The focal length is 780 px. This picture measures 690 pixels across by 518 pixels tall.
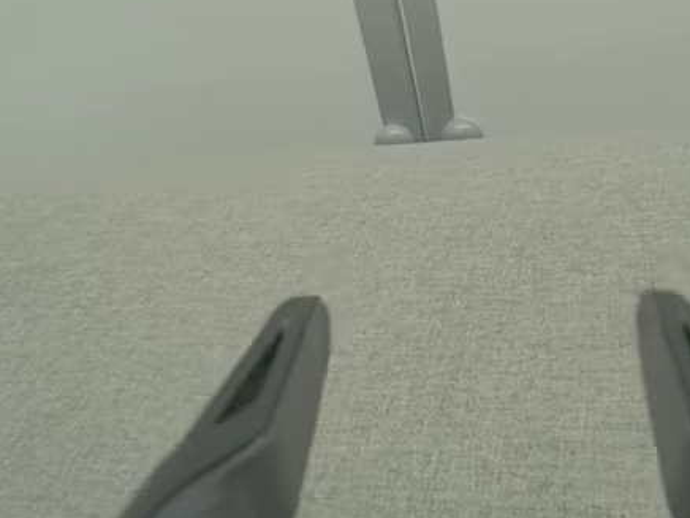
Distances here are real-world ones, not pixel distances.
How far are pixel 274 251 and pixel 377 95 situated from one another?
0.428 meters

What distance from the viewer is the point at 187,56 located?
30.26 inches

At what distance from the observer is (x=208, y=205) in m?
0.395

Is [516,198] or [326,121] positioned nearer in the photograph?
[516,198]

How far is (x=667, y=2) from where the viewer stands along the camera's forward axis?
0.602m

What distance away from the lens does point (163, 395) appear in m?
0.275

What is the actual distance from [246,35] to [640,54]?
0.356m

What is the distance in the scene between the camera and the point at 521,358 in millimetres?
246

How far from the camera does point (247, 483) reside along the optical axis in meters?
0.082

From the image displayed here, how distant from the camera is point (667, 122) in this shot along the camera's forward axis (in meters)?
0.658

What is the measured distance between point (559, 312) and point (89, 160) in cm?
71.6

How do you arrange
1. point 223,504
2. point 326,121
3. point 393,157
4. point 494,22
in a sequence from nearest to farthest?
point 223,504 → point 393,157 → point 494,22 → point 326,121

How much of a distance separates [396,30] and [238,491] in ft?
2.148

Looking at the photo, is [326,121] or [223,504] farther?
[326,121]

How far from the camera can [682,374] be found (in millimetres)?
86

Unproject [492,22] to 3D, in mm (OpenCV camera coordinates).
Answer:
(128, -203, 660)

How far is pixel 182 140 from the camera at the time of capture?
2.708ft

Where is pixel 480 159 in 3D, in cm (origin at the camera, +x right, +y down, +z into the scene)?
(6.9, -5.0, 38.9)

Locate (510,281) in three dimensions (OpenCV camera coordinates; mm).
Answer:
(61, 8, 283)

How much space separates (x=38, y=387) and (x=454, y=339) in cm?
15.1

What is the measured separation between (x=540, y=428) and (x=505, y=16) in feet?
1.666

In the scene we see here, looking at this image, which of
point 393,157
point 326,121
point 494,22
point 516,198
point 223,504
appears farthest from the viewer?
point 326,121

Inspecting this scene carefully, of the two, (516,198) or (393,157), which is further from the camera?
(393,157)
